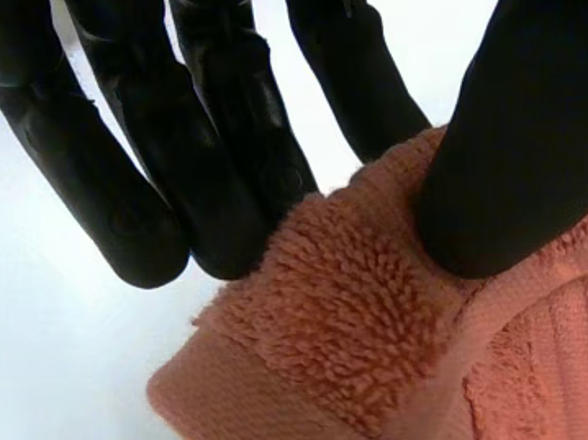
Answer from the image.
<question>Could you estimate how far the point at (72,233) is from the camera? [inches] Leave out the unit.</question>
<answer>17.1</answer>
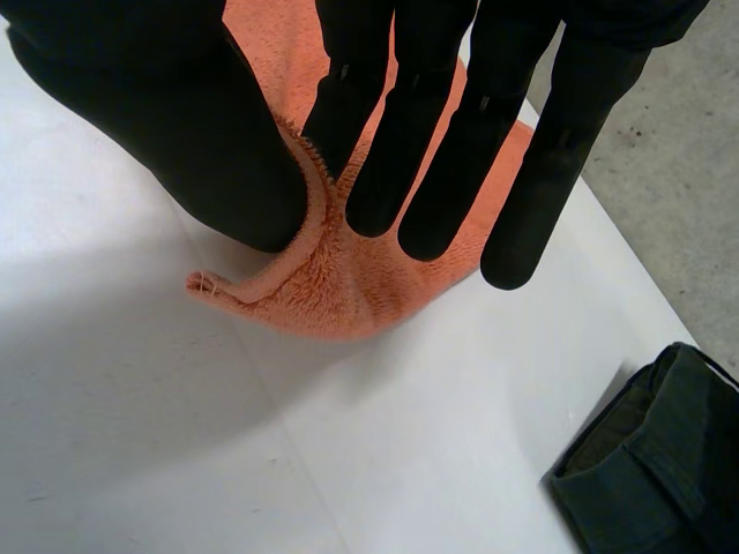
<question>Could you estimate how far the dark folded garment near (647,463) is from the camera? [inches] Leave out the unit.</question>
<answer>7.8</answer>
